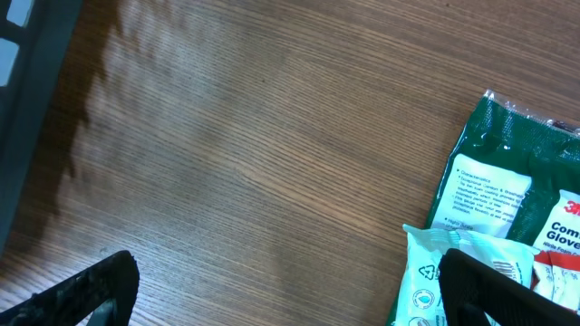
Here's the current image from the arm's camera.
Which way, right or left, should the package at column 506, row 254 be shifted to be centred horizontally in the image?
left
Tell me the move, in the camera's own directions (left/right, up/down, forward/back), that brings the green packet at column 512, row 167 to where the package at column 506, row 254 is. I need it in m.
left 0.016m, down 0.055m, back 0.016m
